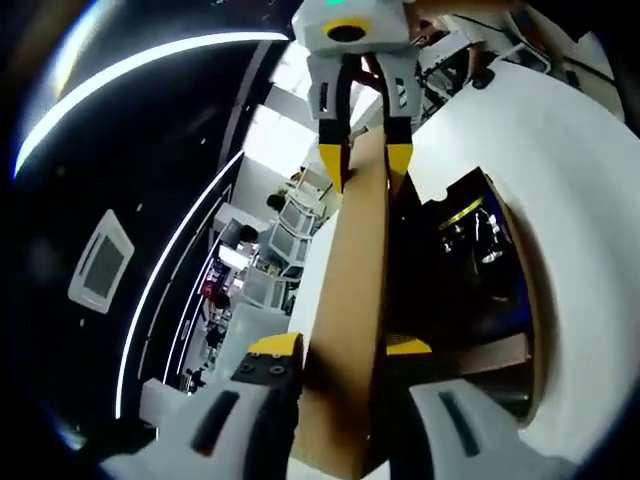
<question>the surface at (350, 369) or the surface at (276, 78) nearer to camera
a. the surface at (350, 369)
b. the surface at (276, 78)</question>
<answer>a</answer>
<question>The surface at (331, 123): less than 0.2 metres from camera?
a. No
b. Yes</question>
<answer>b</answer>
<question>Find the depth of the surface at (225, 288).
a. 1.43 metres
b. 3.13 metres
c. 6.83 metres
d. 14.90 metres</question>
<answer>b</answer>
<question>Does the surface at (188, 234) lie farther from the camera than the surface at (158, 183)?
a. No
b. Yes</question>
<answer>b</answer>
<question>For the log: distance between the surface at (276, 78) and the surface at (331, 123)?
a. 2.52 metres
b. 5.42 metres</question>
<answer>b</answer>
<question>What's the z-distance of the surface at (269, 250) from the camera?
a. 2.46 metres
b. 5.17 metres
c. 10.86 metres</question>
<answer>a</answer>
<question>I'd like to know the distance between the surface at (269, 250) and the surface at (225, 288).
a. 1.40 metres
b. 0.86 metres</question>
<answer>a</answer>
